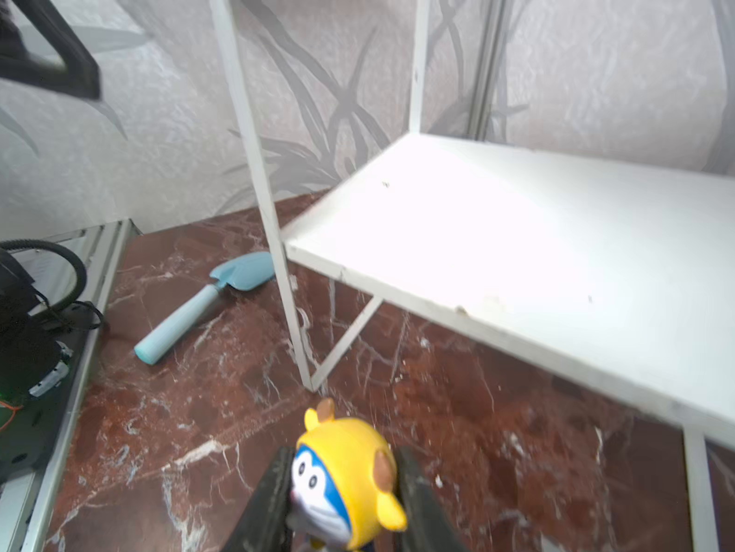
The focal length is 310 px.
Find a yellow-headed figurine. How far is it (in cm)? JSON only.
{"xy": [346, 502], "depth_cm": 7.3}
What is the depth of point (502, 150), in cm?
26.4
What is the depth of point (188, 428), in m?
0.29
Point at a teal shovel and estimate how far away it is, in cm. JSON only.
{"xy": [246, 271], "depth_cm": 41.6}
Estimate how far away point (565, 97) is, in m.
0.52
